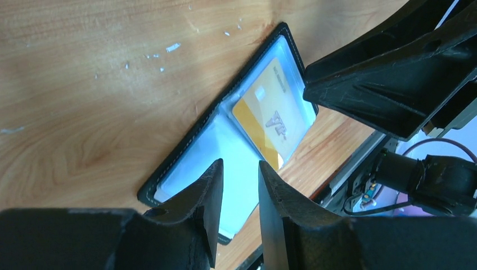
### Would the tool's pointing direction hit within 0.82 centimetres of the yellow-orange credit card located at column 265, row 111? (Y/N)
N

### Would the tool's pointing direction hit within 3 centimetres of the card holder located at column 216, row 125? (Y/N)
Y

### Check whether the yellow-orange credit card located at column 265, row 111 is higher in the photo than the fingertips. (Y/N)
Y.

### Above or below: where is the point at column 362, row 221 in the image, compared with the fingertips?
In the image, the point at column 362, row 221 is below the fingertips.

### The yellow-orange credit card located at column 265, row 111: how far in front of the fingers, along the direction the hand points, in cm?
The yellow-orange credit card located at column 265, row 111 is 5.0 centimetres ahead.

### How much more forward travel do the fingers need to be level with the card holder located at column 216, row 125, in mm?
About 25 millimetres.

